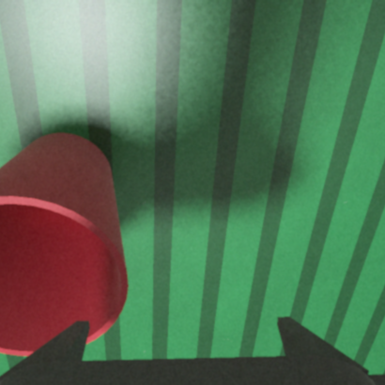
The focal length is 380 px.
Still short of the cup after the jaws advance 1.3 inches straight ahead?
yes
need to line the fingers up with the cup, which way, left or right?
Left, as far as I can tell.
